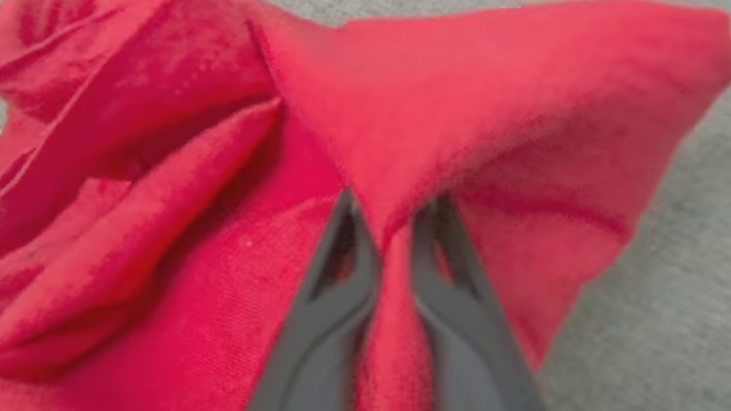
How distant is the spot at column 218, row 125 from the spot at column 604, row 338 (metres)? -> 0.106
How far does the camera sit from the spot at column 659, row 248 (metres)? -> 0.163
At what distance from the camera does the spot at column 585, row 403 appear (metres)? -> 0.157
Please tell me the depth of the spot at column 218, row 125 as seen from the camera. [metres] -> 0.155
How far from the camera would you say the spot at column 604, row 338 is (metres)? -> 0.160
camera to the spot at column 77, row 166 distance pls
[metres] -> 0.160
